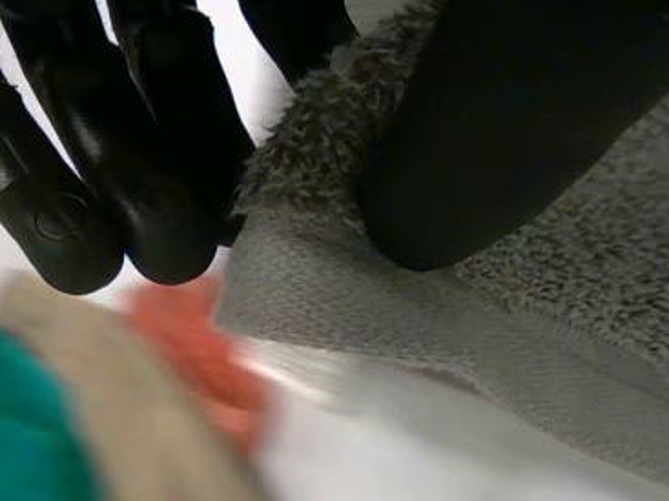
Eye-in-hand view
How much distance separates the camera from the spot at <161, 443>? I'd say 29.0 cm.
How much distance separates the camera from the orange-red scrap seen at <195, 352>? I'd say 31.0 cm.
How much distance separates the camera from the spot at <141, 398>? I'd say 30.6 cm.
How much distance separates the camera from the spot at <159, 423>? I'd say 29.5 cm.
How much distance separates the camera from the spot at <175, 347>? I'd say 31.4 cm.
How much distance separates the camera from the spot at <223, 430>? I'd say 29.6 cm.
